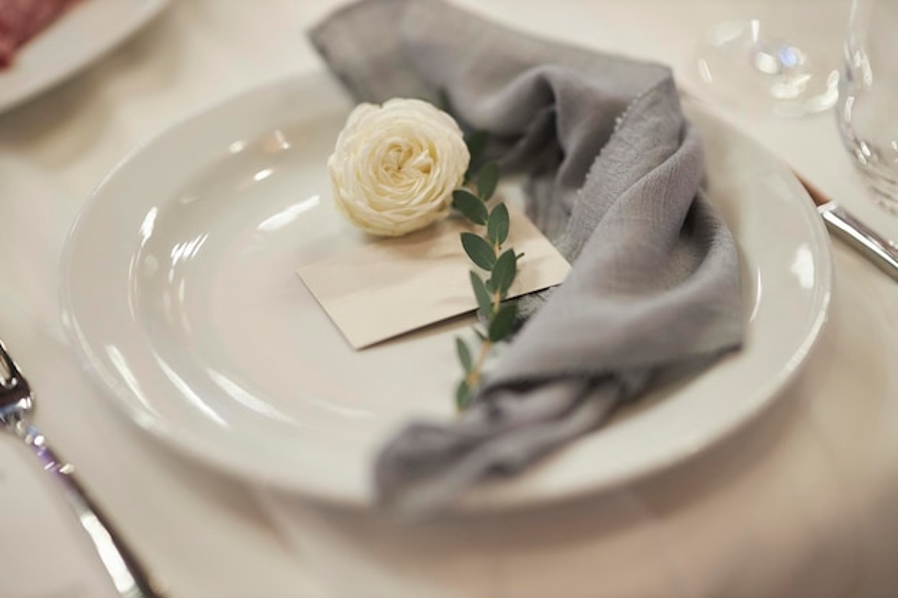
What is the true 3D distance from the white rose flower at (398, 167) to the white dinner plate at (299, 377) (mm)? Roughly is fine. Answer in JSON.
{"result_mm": 94}

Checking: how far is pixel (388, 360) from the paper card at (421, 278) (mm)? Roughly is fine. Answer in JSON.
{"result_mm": 44}

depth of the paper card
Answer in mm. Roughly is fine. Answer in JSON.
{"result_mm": 497}

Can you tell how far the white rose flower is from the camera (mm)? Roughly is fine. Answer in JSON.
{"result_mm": 506}

